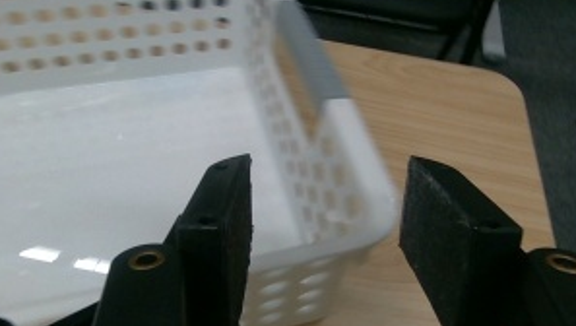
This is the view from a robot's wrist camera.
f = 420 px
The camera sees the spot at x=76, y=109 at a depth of two hundred sixty-six millimetres.
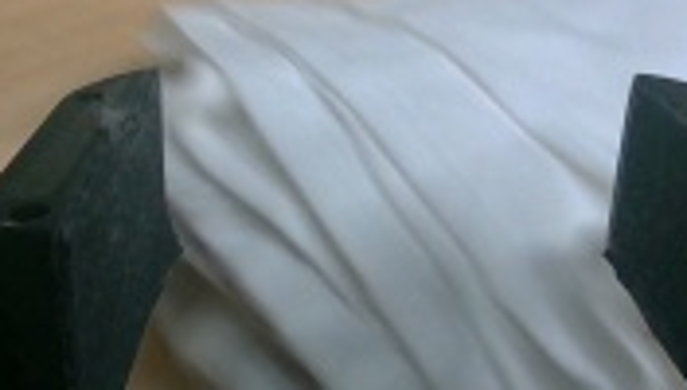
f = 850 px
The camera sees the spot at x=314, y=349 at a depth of one hundred forty-two millimetres.
